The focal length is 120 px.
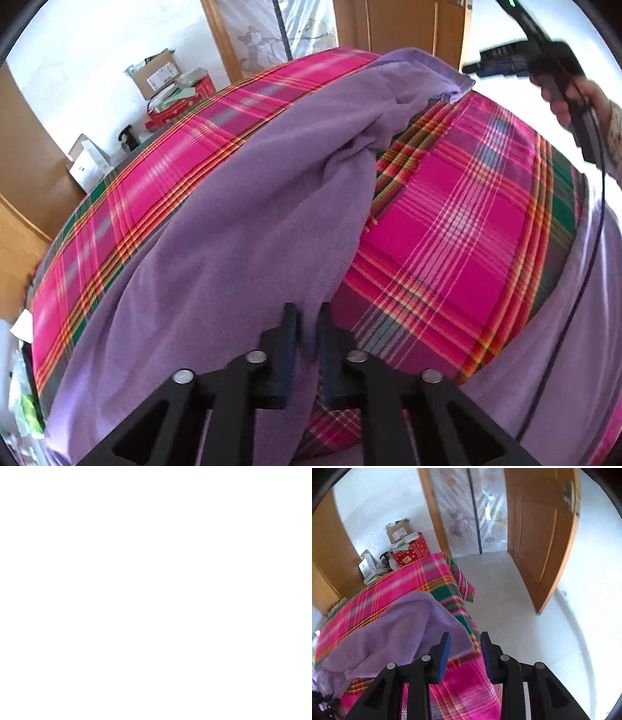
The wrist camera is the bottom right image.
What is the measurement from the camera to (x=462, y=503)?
0.956 m

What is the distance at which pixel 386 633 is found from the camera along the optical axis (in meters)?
0.160

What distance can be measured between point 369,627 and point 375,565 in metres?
1.250

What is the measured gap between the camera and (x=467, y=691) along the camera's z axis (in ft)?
0.368

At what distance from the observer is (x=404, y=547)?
754mm

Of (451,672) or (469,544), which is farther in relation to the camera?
(469,544)

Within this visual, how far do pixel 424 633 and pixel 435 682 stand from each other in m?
0.109

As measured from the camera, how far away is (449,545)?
1.336 m

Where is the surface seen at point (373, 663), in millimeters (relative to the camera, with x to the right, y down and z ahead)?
(-147, 95, 129)

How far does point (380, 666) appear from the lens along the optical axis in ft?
0.414

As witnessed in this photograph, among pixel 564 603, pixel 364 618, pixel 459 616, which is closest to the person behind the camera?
pixel 459 616

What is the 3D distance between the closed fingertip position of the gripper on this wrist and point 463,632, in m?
0.025

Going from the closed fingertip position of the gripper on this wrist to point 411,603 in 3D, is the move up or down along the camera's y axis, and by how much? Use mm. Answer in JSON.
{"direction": "up", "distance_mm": 38}

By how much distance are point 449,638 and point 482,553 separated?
5.218ft

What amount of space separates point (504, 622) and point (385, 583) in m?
0.835

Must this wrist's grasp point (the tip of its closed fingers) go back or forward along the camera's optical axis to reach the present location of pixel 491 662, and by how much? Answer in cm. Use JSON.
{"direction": "back", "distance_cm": 5.6}

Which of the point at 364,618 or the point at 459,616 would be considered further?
the point at 364,618

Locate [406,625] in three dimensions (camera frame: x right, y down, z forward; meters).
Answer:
(-0.089, 0.033, 0.162)

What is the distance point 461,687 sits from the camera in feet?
0.378

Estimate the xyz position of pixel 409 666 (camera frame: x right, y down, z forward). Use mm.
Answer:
(-39, 44, 67)

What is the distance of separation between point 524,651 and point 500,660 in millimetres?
820

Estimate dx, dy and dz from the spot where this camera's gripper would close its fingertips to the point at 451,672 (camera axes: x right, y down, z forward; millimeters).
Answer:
(-20, 48, 0)

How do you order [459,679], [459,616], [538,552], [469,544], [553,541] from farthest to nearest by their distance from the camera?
1. [469,544]
2. [538,552]
3. [553,541]
4. [459,616]
5. [459,679]

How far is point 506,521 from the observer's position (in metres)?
1.170

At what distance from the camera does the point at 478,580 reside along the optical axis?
1.203m

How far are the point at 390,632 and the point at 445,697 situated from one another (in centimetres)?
12.7
